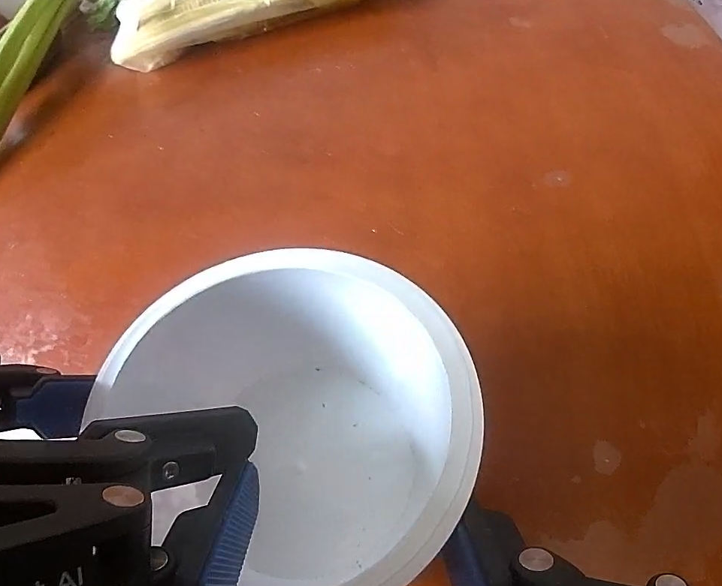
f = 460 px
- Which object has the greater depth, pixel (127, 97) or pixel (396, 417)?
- Probably pixel (127, 97).
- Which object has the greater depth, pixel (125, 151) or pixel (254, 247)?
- Probably pixel (125, 151).
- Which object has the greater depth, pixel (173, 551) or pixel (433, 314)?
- Probably pixel (433, 314).
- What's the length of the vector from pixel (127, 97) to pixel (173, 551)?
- I get 0.346m.
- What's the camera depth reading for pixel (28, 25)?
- It's about 0.294m away.
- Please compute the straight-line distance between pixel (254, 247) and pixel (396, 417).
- About 0.110m apart.
